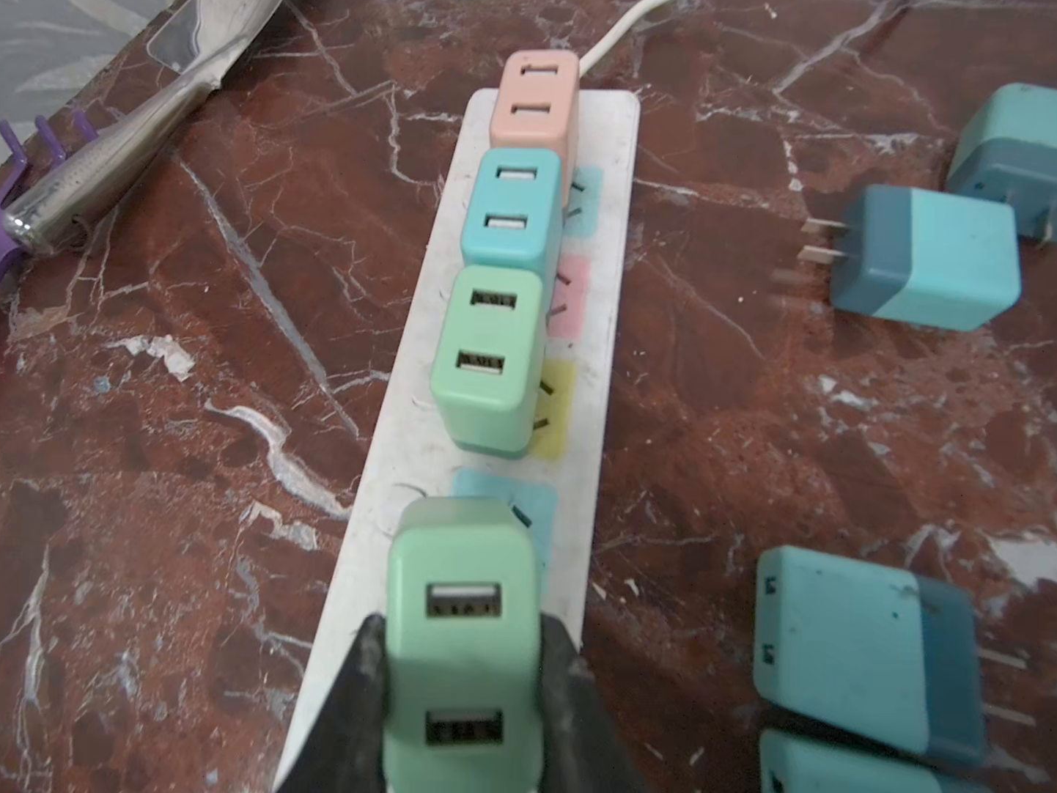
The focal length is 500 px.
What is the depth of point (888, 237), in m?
0.176
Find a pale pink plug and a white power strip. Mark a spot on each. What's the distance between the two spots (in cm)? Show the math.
Pale pink plug: at (535, 110), depth ~ 16.3 cm
White power strip: at (418, 465), depth ~ 16.9 cm
Gap across the image ~ 11.7 cm
Depth gap = 16.9 - 16.3 = 0.6 cm
Distance = sqrt(gap across the image**2 + depth gap**2) = sqrt(11.7**2 + 0.6**2) = 11.7 cm
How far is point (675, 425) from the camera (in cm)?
18.9
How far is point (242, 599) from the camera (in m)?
0.192
